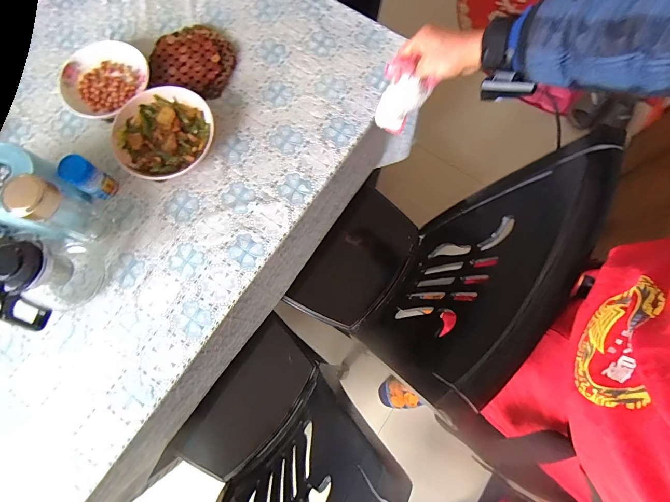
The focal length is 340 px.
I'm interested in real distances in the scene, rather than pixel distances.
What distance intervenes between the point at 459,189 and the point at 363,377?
0.884 meters

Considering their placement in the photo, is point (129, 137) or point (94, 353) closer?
point (94, 353)

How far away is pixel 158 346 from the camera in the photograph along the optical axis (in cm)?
59.1

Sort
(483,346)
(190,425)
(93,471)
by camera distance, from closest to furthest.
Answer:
(483,346)
(93,471)
(190,425)

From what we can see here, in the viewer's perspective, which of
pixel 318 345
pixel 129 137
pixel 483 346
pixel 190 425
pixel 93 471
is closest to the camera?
pixel 483 346

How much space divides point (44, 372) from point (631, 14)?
91.5 centimetres

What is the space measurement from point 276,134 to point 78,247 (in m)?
0.423

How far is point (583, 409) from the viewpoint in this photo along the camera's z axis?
27.7 centimetres

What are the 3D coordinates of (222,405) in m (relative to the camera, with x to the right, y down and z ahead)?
(-0.286, 0.394, 0.868)

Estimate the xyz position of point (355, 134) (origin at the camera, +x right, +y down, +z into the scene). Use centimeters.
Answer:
(4.1, -23.5, 68.7)

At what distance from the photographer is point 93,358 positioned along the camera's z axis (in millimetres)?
584

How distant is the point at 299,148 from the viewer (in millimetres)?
681

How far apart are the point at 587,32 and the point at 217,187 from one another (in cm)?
58.2

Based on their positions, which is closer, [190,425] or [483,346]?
[483,346]

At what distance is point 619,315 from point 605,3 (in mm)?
303

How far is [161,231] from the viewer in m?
0.638

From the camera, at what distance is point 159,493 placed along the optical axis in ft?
5.424

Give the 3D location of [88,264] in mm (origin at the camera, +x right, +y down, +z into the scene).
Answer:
(-448, 25, 621)

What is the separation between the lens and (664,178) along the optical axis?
1094 millimetres

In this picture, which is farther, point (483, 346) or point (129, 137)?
point (129, 137)

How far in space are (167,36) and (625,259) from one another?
87.8cm

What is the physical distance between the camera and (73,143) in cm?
67.7

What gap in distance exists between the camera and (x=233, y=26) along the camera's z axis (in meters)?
0.745
